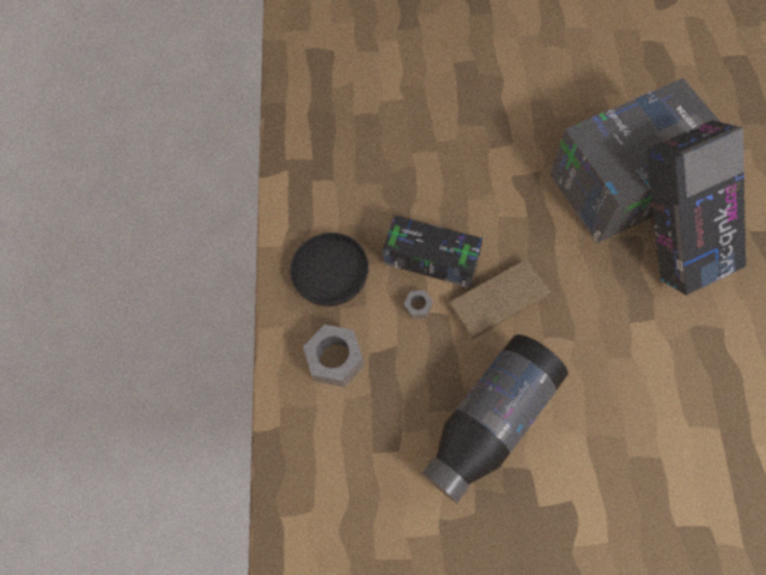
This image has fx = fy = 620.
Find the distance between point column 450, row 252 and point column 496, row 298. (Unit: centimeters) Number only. 5.0
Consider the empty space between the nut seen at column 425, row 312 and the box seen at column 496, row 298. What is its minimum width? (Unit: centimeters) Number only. 1.2
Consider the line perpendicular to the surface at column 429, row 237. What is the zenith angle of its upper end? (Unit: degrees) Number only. 0
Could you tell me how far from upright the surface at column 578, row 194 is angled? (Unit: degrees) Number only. 0
